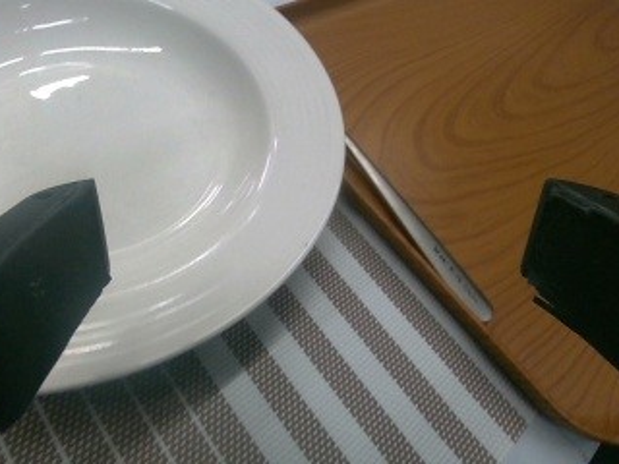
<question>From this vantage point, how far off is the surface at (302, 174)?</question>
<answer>6.5 inches</answer>
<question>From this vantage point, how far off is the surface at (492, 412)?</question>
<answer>6.7 inches</answer>
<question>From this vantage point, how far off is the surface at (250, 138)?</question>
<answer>7.2 inches</answer>
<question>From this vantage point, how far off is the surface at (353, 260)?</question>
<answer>7.4 inches</answer>
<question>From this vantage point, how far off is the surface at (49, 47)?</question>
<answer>7.6 inches</answer>
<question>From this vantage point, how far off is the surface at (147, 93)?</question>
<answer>7.8 inches</answer>
